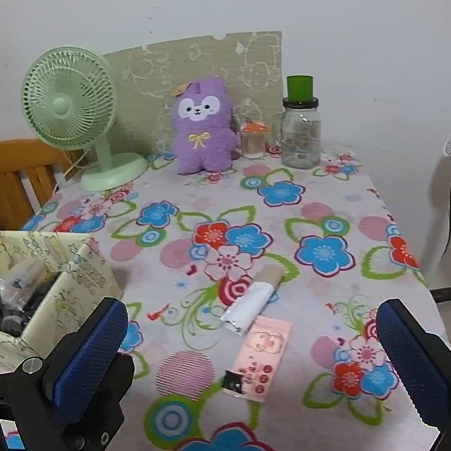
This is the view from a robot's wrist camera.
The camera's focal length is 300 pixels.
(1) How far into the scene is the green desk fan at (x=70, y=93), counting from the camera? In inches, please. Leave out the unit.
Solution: 17.6
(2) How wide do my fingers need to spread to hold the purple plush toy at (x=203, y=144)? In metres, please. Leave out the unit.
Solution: 0.120
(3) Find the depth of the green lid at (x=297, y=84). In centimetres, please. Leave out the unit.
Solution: 52.4
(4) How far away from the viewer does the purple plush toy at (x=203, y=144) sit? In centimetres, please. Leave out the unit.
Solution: 59.4
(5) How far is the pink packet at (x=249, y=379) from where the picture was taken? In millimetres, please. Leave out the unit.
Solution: 246
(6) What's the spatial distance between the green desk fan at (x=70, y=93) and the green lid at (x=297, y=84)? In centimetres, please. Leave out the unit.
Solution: 42.7
